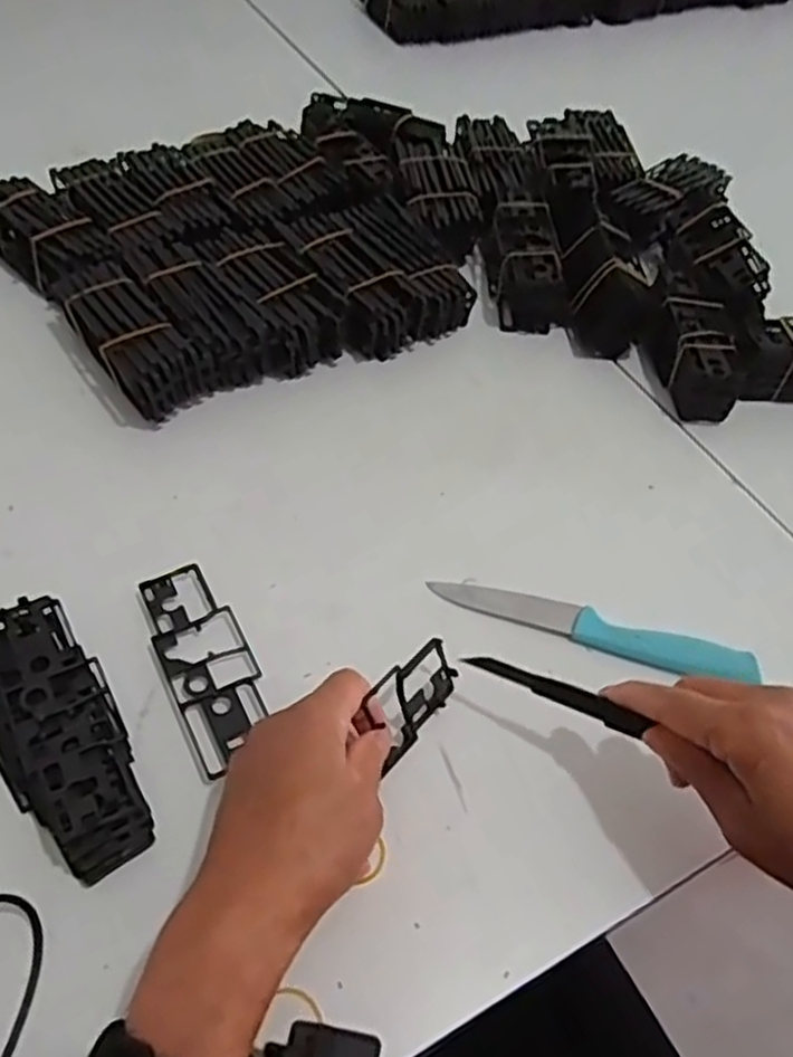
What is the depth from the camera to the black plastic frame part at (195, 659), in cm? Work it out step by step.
Edge pixels: (147, 580), (224, 774)
Real size across the line of sight ≈ 10.9 cm
Size in pixels = √((224 - 147)² + (774 - 580)²) = 209 px
Focal length ≈ 820 px
Distance = focal length × real size / size in pixels = 820 × 10.9 / 209 = 42.8 cm
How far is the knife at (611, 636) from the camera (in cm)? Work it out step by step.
Edge pixels: (426, 583), (762, 678)
Real size across the line of sight ≈ 19.6 cm
Size in pixels = √((762 - 426)² + (678 - 583)²) = 349 px
Distance = focal length × real size / size in pixels = 820 × 19.6 / 349 = 46.1 cm
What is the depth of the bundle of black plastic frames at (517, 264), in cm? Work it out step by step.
Edge pixels: (515, 193), (546, 334)
Real size across the line of sight ≈ 11.2 cm
Size in pixels = √((546 - 515)² + (334 - 193)²) = 144 px
Distance = focal length × real size / size in pixels = 820 × 11.2 / 144 = 63.8 cm
